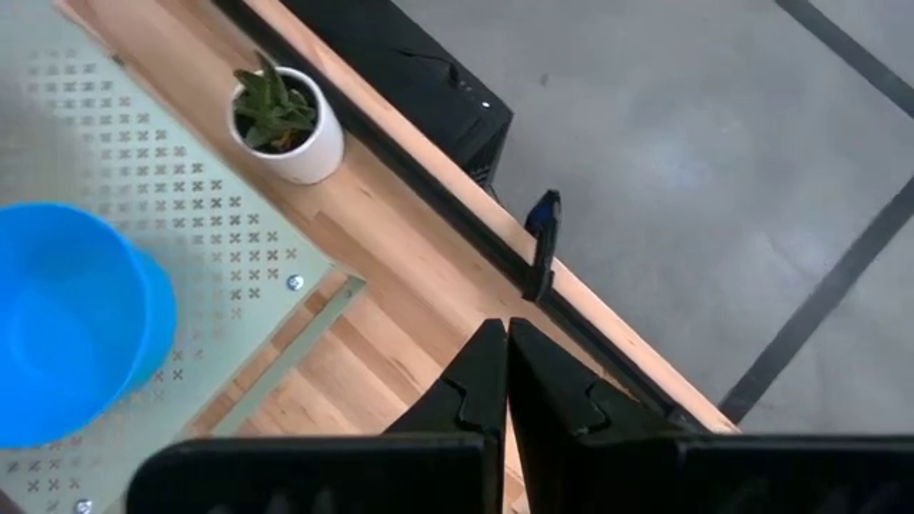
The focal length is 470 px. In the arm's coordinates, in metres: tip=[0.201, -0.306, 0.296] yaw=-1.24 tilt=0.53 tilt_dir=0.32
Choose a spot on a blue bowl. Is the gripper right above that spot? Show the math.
Blue bowl: pixel (87, 294)
Going straight down, the gripper lands at: (482, 339)
Offset right in the image ≈ -0.233 m
Offset up in the image ≈ 0.025 m
Image right, in the arm's axes = (cos(yaw), sin(yaw)) = (cos(-1.24), sin(-1.24)) = (0.325, -0.946)
Image up, in the arm's axes = (-sin(yaw), cos(yaw)) = (0.946, 0.325)
Move = offset right × image right + offset up × image up = -0.233 × (0.325, -0.946) + 0.025 × (0.946, 0.325) = (-0.052, 0.229) m
Target = tip + move = (0.201, -0.306) + (-0.052, 0.229) = (0.149, -0.077) m
Distance to move = √((-0.052)² + 0.229²) = 0.235 m
Lined up (within 0.02 m)? 0.235 ≥ 0.02, so no
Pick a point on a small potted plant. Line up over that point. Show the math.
Small potted plant: pixel (283, 122)
Going straight down, the gripper lands at: (482, 339)
Offset right in the image ≈ -0.150 m
Offset up in the image ≈ 0.164 m
Image right, in the arm's axes = (cos(yaw), sin(yaw)) = (cos(-1.24), sin(-1.24)) = (0.325, -0.946)
Image up, in the arm's axes = (-sin(yaw), cos(yaw)) = (0.946, 0.325)
Move = offset right × image right + offset up × image up = -0.150 × (0.325, -0.946) + 0.164 × (0.946, 0.325) = (0.106, 0.195) m
Target = tip + move = (0.201, -0.306) + (0.106, 0.195) = (0.307, -0.111) m
Distance to move = √(0.106² + 0.195²) = 0.222 m
Lined up already (within 0.02 m)? 0.222 ≥ 0.02, so no
